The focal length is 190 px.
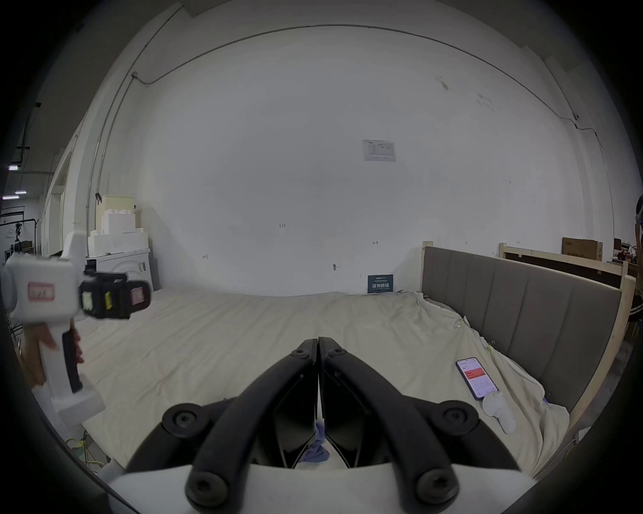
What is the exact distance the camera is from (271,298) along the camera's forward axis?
1.14m

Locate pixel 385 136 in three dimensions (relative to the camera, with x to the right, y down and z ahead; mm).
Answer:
(448, -847, 1116)

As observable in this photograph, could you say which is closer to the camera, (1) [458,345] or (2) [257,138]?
(1) [458,345]

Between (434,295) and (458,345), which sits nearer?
(458,345)

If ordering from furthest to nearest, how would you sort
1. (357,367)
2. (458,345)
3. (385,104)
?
1. (385,104)
2. (458,345)
3. (357,367)

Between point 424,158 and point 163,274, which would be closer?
point 424,158

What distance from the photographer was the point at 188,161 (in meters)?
1.19

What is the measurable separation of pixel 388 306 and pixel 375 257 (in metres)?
0.39

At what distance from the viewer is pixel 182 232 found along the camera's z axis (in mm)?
1278

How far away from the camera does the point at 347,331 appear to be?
0.73m

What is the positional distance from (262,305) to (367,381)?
106.5cm

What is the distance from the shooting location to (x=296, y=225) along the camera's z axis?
4.037 ft

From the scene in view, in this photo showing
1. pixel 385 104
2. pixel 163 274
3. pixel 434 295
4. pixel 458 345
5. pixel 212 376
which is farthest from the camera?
pixel 163 274

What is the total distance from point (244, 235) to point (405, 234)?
110.4cm

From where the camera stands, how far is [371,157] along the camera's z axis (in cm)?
114.5

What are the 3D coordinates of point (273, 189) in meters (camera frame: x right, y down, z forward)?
(-0.325, -0.460, 1.205)

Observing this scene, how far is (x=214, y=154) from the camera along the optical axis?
1.18 metres

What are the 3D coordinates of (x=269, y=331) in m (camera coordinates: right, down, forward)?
(-0.213, 0.304, 0.727)

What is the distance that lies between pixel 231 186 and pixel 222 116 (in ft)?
2.16

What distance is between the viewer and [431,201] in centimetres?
115.7

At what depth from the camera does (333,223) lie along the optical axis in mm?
1218

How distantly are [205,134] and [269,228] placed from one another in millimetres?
1007

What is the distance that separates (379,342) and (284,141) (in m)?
1.32
